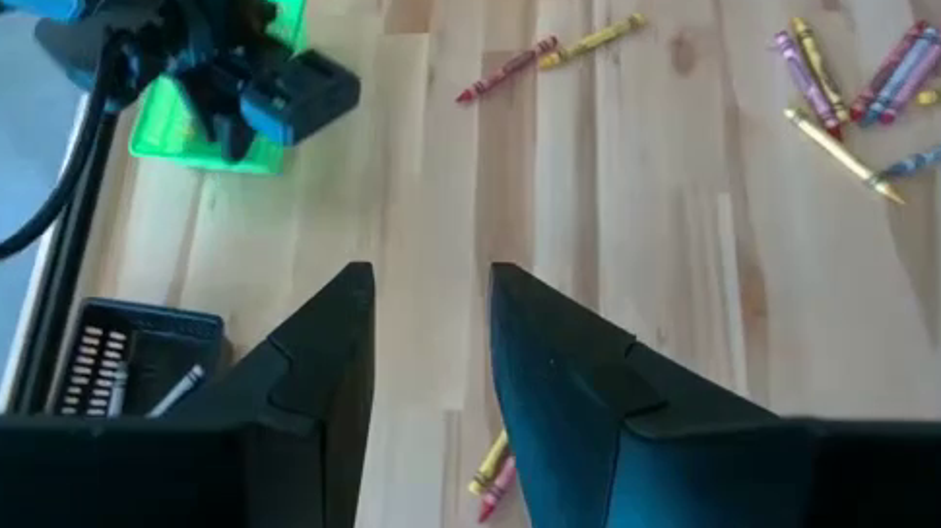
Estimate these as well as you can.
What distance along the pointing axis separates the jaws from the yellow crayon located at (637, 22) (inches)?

16 in

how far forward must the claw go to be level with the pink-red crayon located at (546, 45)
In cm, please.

41 cm

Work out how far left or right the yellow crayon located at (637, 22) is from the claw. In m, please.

right: 0.19 m

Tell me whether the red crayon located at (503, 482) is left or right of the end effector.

right

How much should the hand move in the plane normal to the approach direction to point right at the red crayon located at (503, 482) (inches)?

right: 3 in / down: 10 in

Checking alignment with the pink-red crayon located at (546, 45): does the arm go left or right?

right

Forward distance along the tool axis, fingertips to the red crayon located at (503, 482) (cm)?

21 cm

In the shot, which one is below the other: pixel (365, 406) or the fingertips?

pixel (365, 406)

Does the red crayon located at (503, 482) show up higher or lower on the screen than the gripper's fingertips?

lower

